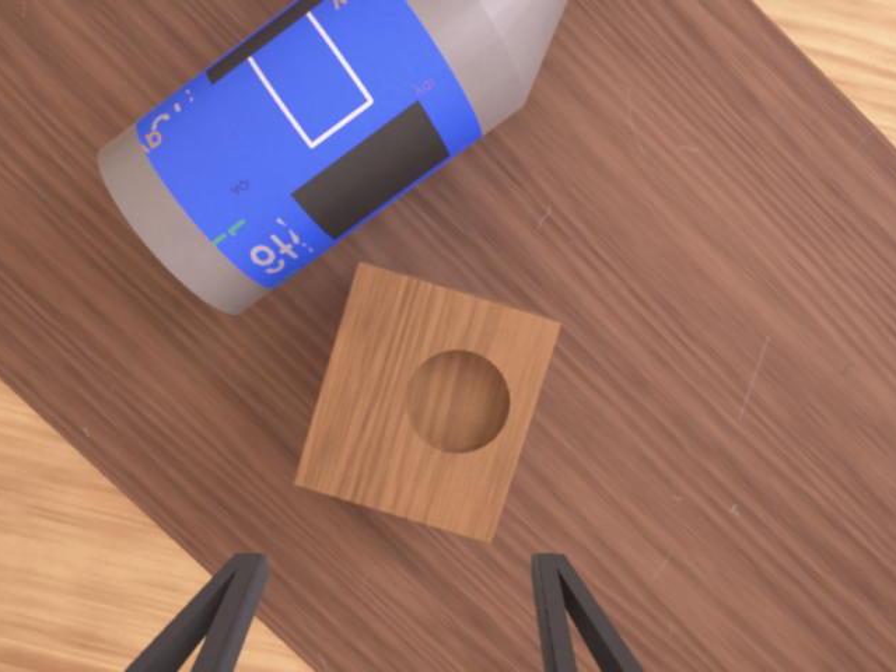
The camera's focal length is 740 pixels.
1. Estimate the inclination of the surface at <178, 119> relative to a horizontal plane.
33 degrees
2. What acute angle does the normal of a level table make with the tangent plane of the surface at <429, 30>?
81 degrees
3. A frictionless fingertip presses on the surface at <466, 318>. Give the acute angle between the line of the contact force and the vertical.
0 degrees
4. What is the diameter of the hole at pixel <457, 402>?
3.2 cm
